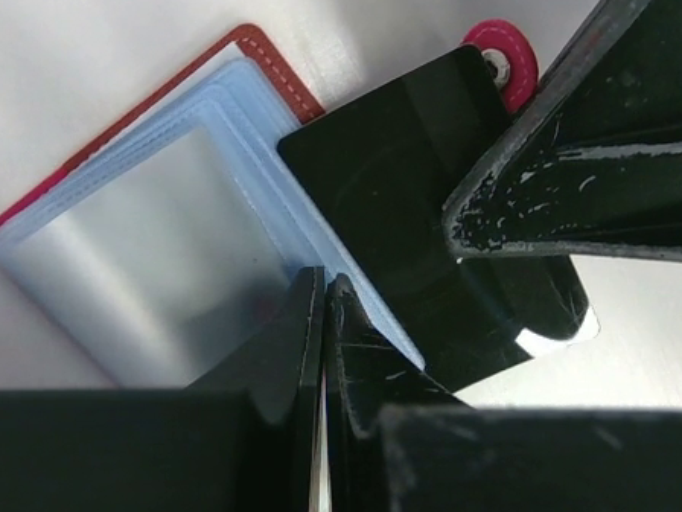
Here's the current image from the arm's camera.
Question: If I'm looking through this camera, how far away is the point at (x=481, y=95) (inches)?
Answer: Close to 5.6 inches.

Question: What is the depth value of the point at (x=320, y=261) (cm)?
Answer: I'd say 15.6 centimeters.

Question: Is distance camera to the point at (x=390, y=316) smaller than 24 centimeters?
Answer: yes

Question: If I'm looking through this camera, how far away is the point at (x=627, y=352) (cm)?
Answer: 19.9 centimeters from the camera.

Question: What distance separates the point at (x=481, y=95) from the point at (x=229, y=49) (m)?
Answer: They're about 0.063 meters apart.

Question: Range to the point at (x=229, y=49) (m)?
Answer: Maybe 0.144 meters.

